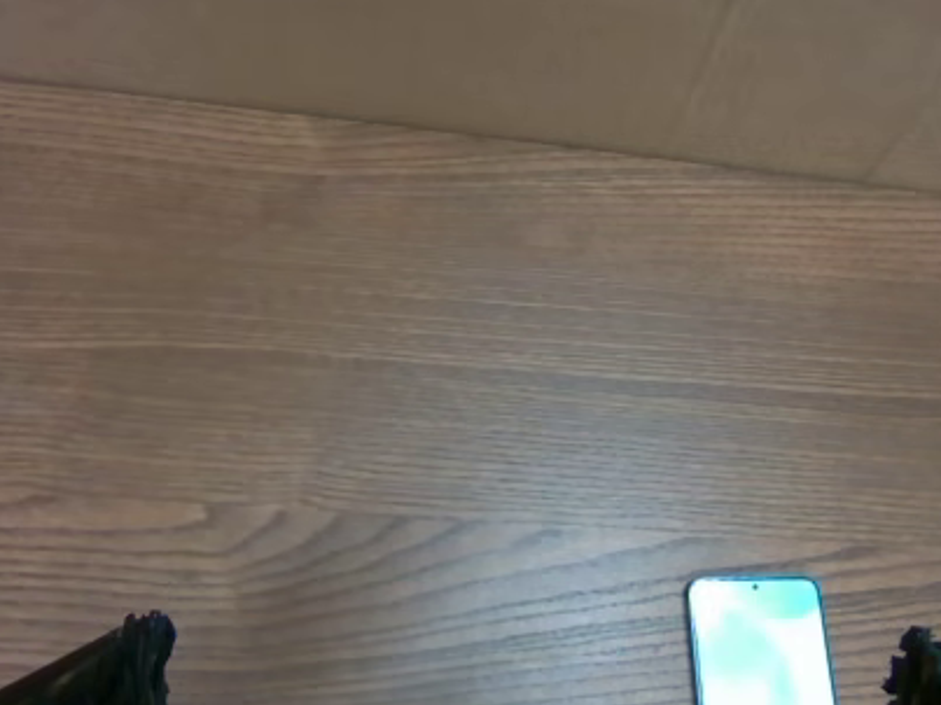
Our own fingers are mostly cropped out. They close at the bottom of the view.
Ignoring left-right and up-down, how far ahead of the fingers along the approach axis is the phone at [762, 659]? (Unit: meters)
roughly 0.232 m
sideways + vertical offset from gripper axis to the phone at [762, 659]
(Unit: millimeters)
right 116 mm and down 226 mm
